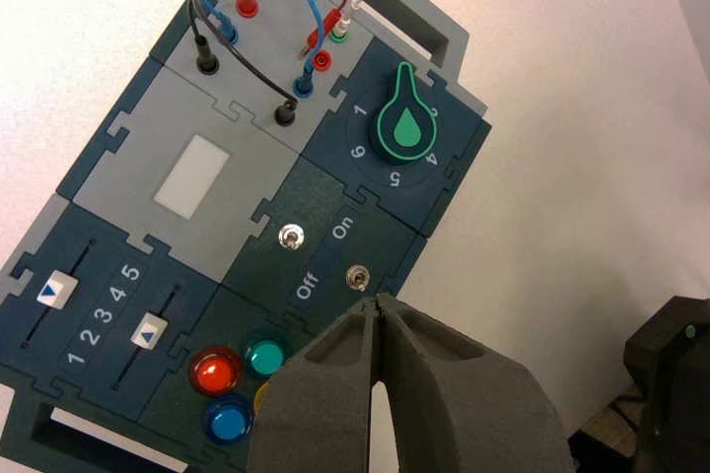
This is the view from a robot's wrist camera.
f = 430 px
Operator: will need to grip the blank white panel, how wide is it
Answer in a sentence.
Robot: I'd put it at 25mm.
Operator: Give the 3D distance separating the red button at x=216, y=372 and the blank white panel at x=191, y=176. Tell me briefly.
Robot: Approximately 122mm.
Operator: Depth reading at the box? Answer in a sentence.
Robot: It's about 270mm away.
Operator: The blank white panel is how far from the camera? Answer in a sentence.
Robot: It's 265mm away.
Operator: How much is the distance from the green knob at x=405, y=126 to the box at x=228, y=128? Answer in a sentence.
Robot: It comes to 113mm.
